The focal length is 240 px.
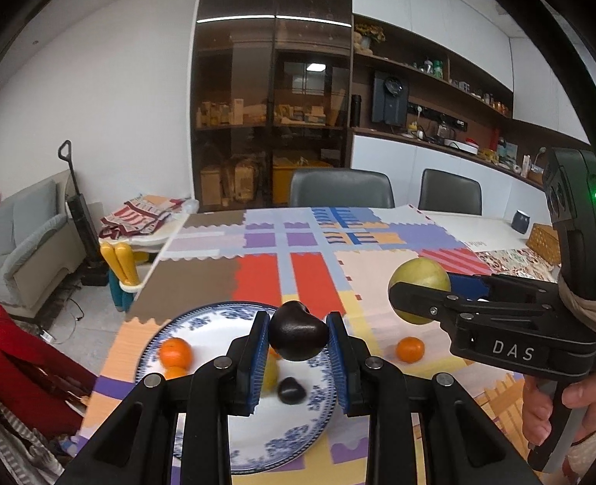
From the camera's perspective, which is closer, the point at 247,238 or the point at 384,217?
the point at 247,238

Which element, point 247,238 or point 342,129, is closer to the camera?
point 247,238

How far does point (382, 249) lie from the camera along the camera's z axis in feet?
1.60

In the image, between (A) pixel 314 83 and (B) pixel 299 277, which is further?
(A) pixel 314 83

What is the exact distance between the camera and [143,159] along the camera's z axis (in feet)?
4.30

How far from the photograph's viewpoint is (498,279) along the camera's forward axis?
0.14 metres

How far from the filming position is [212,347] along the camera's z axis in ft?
0.81

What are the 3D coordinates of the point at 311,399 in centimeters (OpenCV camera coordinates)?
(1.3, 14.9, 19.2)

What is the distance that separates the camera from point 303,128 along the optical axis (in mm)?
1195

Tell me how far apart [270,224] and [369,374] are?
1.716 ft

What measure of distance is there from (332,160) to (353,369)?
1369 mm

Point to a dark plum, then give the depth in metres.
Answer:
(298, 336), 0.100 metres

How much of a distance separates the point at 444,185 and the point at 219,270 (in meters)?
0.99

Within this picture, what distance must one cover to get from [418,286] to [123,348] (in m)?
0.33

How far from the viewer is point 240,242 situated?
0.49 m

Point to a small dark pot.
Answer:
[521,221]

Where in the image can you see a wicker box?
(546, 243)

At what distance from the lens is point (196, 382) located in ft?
0.19

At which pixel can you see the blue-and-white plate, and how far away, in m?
(223,320), 0.280 m

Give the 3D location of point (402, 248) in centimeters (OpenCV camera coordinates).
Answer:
(23.2, 1.2, 49.3)

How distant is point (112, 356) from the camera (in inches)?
7.99
